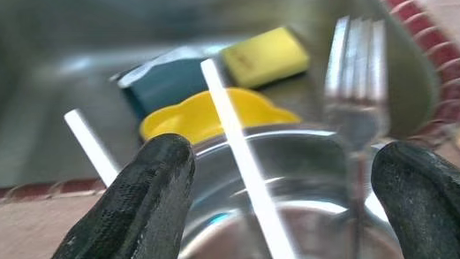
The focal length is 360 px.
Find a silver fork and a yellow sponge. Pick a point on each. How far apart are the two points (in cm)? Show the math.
Silver fork: pixel (357, 72), depth ≈ 15.2 cm
Yellow sponge: pixel (272, 56), depth ≈ 44.2 cm
Offset in the image plane ≈ 6.8 cm
Depth offset = 44.2 - 15.2 = 29.0 cm
Straight-line distance = sqrt(offset in the image plane^2 + depth offset^2) = sqrt(6.8^2 + 29.0^2) = 29.8 cm
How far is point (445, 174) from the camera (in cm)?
7.6
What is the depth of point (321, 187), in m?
0.135
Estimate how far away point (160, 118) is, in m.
0.337
